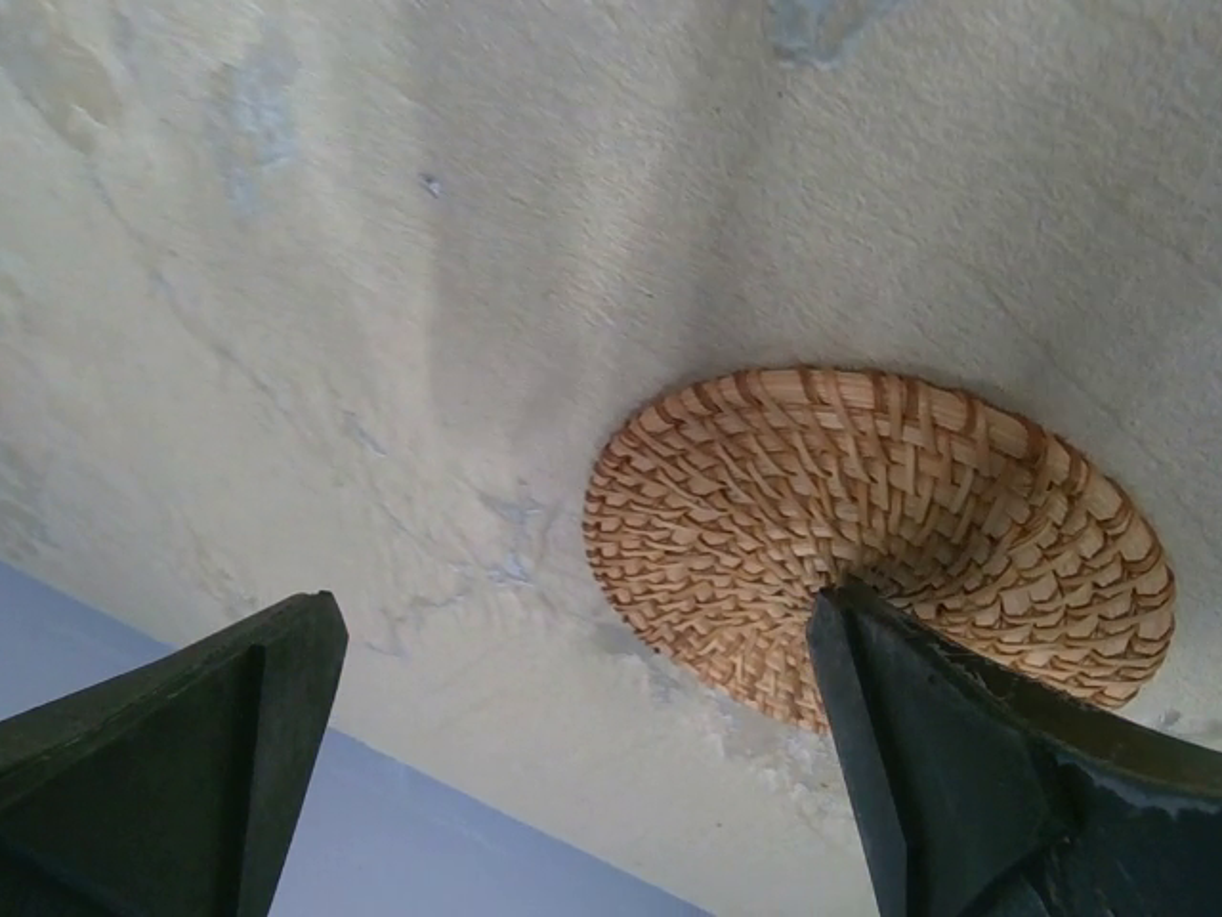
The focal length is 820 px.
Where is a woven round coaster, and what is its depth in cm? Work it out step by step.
Pixel: (793, 478)
Edges: (589, 559), (1154, 535)
Apparent span = sqrt((1154 - 589)^2 + (559 - 535)^2) = 566 px
Actual span ≈ 10.2 cm
Distance = focal length * actual span / apparent span = 820 * 10.2 / 566 = 14.8 cm
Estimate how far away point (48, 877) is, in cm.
7.2
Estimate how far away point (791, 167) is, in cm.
10.6
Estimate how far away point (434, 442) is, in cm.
17.7
